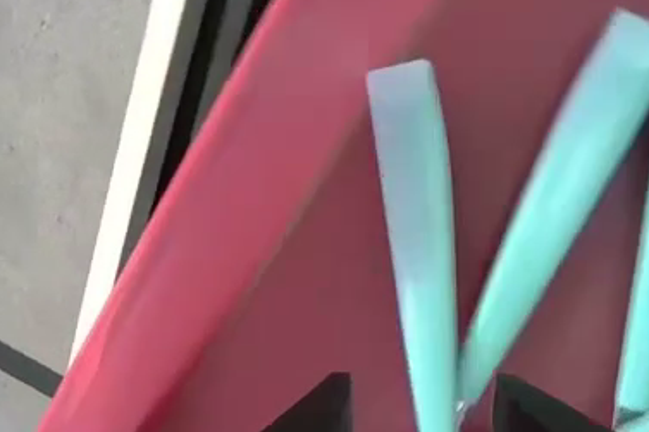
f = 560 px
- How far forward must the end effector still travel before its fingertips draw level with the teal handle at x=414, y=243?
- 6 cm along the approach axis.
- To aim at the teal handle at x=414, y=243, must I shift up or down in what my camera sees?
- In the picture, up.
